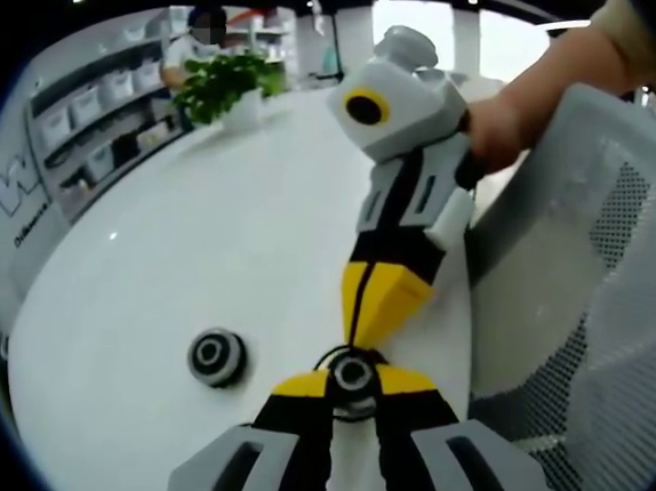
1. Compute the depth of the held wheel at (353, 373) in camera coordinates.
Around 11.8 centimetres.
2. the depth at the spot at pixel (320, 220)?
Around 25.6 centimetres.
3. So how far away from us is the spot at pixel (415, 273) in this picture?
Around 11.0 centimetres.
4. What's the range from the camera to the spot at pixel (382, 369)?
Around 10.3 centimetres.
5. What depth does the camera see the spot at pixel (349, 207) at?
Around 26.7 centimetres.
